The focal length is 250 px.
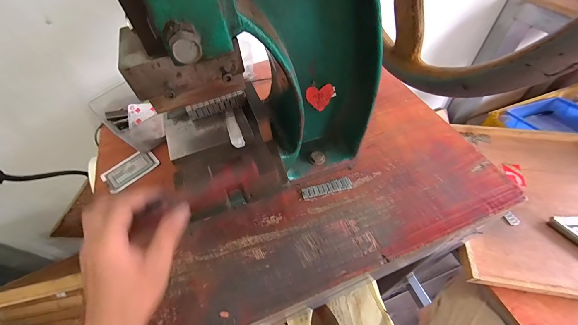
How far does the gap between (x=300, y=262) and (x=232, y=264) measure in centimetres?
8.9

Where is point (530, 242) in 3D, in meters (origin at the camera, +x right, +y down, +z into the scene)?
(0.488, 0.162, 0.510)

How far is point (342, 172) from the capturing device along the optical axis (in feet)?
1.299

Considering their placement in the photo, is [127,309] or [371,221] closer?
[127,309]

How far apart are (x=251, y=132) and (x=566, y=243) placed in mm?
660

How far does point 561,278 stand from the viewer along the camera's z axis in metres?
0.467

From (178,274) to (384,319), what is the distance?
291 mm

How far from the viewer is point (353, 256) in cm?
32.2

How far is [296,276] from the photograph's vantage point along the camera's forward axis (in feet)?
1.026

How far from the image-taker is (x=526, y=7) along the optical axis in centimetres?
69.7

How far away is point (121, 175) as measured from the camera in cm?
42.7

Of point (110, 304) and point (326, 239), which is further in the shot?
point (326, 239)

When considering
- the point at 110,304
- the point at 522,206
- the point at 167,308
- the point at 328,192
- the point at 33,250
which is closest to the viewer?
the point at 110,304

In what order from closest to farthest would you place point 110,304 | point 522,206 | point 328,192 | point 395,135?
point 110,304 < point 328,192 < point 395,135 < point 522,206

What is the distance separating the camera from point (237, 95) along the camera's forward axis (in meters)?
0.323

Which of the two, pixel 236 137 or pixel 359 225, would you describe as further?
pixel 359 225

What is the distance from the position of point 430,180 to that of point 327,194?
15.7cm

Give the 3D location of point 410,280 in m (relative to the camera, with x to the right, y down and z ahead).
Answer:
(0.392, 0.382, 0.815)

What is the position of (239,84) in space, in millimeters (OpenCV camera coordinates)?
(-55, -86, 281)

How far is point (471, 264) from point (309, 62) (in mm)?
476

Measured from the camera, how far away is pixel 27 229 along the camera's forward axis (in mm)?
766

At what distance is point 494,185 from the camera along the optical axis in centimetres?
36.5

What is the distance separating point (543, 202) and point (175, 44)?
0.761m
